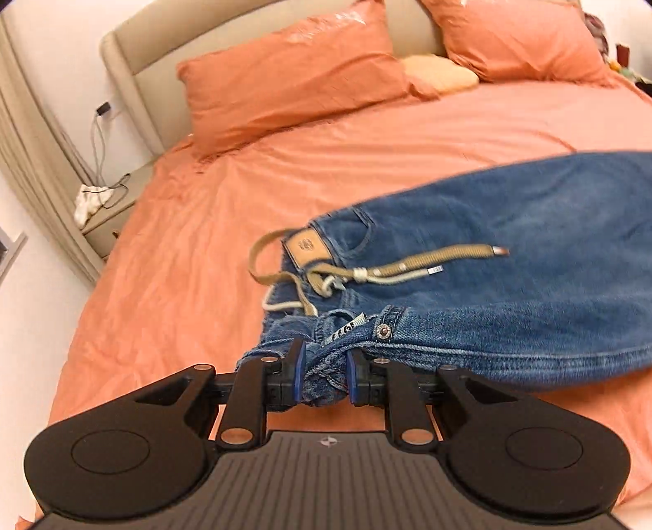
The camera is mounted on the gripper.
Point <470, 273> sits 11.8 in from the camera.
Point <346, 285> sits 13.5 in from the camera.
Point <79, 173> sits 46.3 in from the camera.
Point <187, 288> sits 18.8 in from the camera.
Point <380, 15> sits 29.3 in from the camera.
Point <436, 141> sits 22.1 in from the camera.
